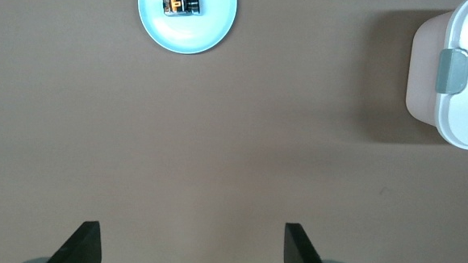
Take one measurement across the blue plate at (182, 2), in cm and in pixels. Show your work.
Physical size ≈ 18.5 cm
Opposite edges: (138, 2), (236, 2)
Size in the image = 236 − 138 = 98 px
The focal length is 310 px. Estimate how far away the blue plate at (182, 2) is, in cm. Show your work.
Distance = focal length × physical size ÷ size in the image = 310 × 18.5 ÷ 98 = 58.5 cm
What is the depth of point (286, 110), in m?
0.627
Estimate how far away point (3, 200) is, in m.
0.692
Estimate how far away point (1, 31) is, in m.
0.625
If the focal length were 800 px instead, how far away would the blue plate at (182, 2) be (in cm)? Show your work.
Distance = focal length × physical size ÷ size in the image = 800 × 18.5 ÷ 98 = 151.0 cm
